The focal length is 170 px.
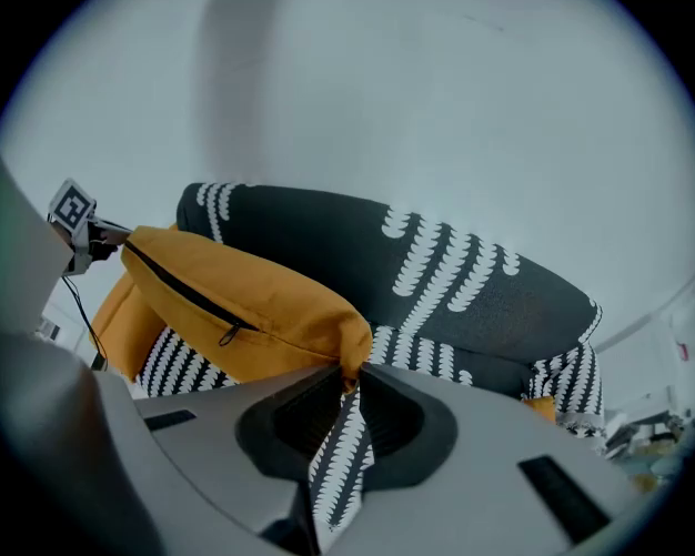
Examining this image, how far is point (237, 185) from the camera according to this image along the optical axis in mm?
375

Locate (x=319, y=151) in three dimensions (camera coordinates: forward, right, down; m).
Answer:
(0.277, -0.055, -0.243)

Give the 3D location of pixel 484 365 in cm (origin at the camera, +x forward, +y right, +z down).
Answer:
(37.2, 39.9, 25.5)

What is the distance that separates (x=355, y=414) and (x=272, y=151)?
23.64 inches

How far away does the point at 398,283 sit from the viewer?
350 mm

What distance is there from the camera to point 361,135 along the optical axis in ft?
0.771

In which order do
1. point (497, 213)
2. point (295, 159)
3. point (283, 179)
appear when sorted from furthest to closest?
1. point (283, 179)
2. point (295, 159)
3. point (497, 213)

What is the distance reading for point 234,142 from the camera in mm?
297

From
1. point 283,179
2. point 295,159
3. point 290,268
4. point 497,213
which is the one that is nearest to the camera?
point 497,213

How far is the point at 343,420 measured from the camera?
297mm

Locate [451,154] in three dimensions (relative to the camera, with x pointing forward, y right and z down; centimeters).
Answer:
(20.7, 16.4, -19.7)

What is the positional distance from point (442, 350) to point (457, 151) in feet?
1.534

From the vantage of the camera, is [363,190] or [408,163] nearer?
[408,163]

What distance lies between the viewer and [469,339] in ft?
1.223

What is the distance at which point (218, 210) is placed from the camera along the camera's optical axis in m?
0.400

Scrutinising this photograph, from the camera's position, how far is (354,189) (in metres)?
0.315

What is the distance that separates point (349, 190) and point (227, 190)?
1.132ft

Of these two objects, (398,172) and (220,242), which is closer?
(398,172)

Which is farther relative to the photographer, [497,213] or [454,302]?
[454,302]

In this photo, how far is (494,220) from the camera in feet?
0.813

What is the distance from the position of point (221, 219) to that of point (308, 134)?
346 millimetres

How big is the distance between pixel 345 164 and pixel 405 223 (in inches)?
6.26

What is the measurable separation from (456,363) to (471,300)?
209mm
